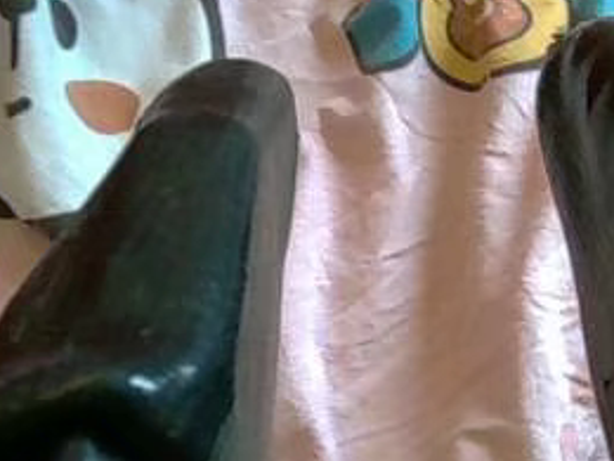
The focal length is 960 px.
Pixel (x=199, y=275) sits 6.5 cm from the camera.
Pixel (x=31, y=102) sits 37.2 cm from the camera.
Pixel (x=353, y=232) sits 36.2 cm from the camera.
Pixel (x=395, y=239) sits 35.7 cm from the camera.
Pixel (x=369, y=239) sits 35.9 cm from the camera.
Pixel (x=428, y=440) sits 32.2 cm from the camera.
